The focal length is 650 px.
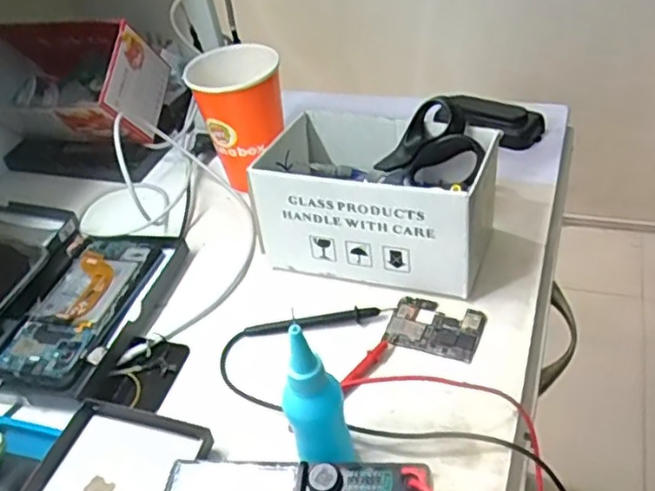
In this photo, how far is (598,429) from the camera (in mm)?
1304

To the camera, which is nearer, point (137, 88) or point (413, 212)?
point (413, 212)

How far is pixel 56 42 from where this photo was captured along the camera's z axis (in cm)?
73.5

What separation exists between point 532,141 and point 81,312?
0.453 meters

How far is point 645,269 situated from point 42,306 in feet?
4.514

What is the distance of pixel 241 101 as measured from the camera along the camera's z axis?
586mm

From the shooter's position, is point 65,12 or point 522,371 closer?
point 522,371

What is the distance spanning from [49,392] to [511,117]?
1.584 ft

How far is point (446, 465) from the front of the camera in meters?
0.404

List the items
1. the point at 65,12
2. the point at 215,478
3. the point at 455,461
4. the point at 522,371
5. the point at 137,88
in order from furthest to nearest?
the point at 65,12 → the point at 137,88 → the point at 522,371 → the point at 455,461 → the point at 215,478

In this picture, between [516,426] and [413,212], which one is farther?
[413,212]

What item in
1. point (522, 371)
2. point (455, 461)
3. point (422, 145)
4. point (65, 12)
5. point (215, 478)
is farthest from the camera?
point (65, 12)

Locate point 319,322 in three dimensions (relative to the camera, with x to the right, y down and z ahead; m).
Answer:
(-0.006, 0.059, 0.504)

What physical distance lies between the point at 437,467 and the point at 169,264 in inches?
11.82

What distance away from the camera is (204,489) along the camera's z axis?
1.196ft

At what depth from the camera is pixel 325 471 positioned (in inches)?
14.20

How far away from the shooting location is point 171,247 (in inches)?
23.39

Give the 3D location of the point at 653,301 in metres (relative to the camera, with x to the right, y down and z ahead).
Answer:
(0.724, 0.124, 1.450)

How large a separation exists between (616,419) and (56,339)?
1173 mm

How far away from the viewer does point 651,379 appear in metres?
1.308

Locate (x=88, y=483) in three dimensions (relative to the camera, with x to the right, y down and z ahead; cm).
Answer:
(-15.3, 15.2, 41.6)

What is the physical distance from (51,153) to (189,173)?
0.613 ft

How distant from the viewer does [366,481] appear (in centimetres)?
35.7
